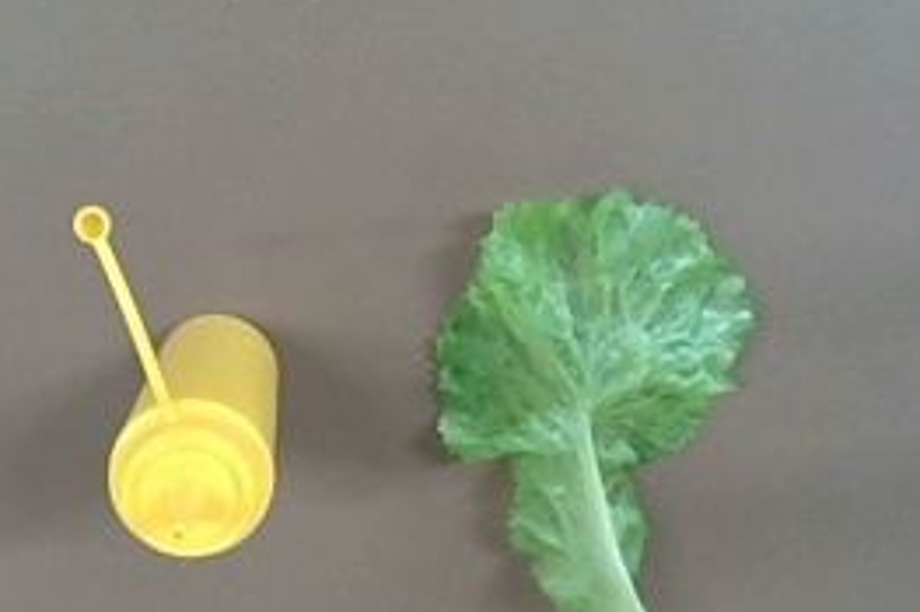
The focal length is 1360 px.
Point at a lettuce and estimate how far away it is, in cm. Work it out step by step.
Pixel: (596, 330)
Opposite edges: (525, 557), (636, 200)
Size in pixels = sqrt((636 - 525)**2 + (557 - 200)**2) = 374 px
Real size ~ 14.1 cm
Depth = focal length * real size / size in pixels = 1360 * 14.1 / 374 = 51.3 cm
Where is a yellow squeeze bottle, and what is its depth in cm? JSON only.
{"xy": [194, 459], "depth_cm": 37.3}
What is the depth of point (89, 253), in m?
0.512
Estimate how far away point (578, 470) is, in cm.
50.7
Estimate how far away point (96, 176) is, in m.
0.504
